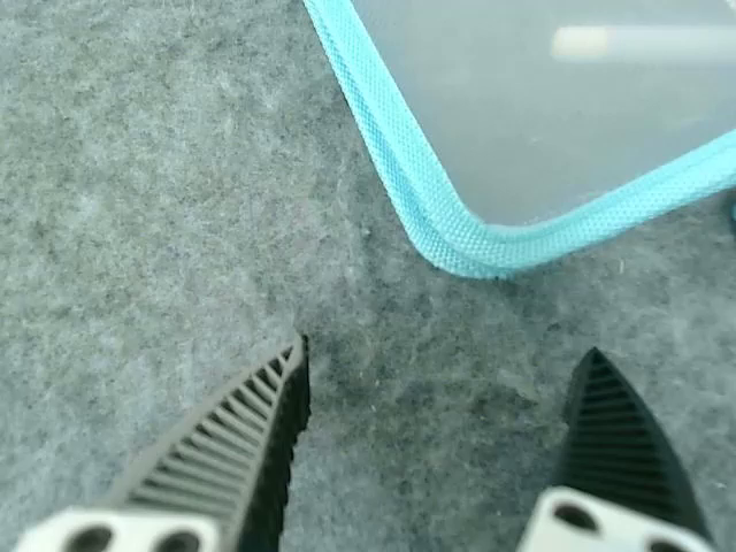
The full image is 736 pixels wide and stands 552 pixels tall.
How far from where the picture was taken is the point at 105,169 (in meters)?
0.16

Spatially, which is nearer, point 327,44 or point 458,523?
point 458,523

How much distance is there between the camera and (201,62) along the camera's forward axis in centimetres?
16.8

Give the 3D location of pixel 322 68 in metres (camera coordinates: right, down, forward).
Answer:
(-0.014, -0.066, 0.162)

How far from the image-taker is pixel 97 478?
14.4 centimetres

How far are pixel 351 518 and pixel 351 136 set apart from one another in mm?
107

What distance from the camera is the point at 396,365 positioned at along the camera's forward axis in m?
0.14

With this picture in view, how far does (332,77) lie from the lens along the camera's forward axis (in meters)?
0.16

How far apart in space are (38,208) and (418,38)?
12.8 cm

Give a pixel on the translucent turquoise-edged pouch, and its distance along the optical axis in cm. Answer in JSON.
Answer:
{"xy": [552, 114], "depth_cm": 15.1}

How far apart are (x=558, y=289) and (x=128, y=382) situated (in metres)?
0.12

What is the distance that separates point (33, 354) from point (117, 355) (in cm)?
2.6

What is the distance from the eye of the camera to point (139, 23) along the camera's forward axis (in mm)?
174

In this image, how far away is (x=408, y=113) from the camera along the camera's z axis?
15.4cm

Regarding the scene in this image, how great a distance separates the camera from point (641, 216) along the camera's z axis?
14.2 centimetres

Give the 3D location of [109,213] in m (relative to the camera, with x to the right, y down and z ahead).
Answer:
(-0.078, -0.020, 0.159)
